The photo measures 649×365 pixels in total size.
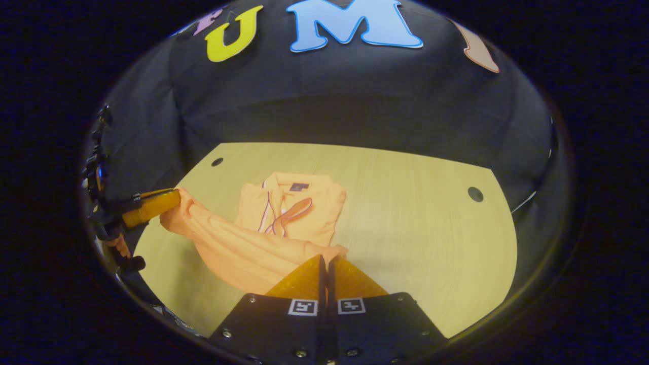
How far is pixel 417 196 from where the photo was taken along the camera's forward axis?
346mm

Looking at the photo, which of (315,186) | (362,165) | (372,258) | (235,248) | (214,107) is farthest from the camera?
(214,107)

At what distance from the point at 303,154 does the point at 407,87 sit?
0.416m

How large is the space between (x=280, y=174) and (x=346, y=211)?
0.230 meters

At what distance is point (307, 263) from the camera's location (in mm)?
122

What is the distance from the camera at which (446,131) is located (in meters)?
0.374

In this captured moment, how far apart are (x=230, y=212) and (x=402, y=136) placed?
0.570 meters

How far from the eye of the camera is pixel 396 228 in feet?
0.962

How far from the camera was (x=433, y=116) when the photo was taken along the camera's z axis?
1.188 ft

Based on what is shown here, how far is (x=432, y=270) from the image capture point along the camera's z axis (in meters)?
0.207

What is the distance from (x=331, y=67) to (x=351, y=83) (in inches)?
3.38

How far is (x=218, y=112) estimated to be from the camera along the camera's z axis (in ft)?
1.846

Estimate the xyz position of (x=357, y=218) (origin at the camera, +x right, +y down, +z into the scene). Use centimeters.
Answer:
(6.7, 7.4, 32.5)

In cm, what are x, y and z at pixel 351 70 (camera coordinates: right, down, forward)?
(7.6, -37.9, 34.8)

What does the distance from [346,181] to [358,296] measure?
355 mm

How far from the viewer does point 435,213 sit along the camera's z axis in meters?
0.302

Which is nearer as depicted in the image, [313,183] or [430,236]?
[430,236]

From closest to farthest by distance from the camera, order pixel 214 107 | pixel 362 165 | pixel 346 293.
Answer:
pixel 346 293 → pixel 362 165 → pixel 214 107

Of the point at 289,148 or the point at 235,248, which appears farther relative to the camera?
the point at 289,148

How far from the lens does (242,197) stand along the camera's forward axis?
0.390 meters

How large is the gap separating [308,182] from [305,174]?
0.046 metres

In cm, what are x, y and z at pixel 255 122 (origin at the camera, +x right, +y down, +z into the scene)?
(-28.1, -29.6, 56.7)

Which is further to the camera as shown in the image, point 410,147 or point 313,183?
point 410,147
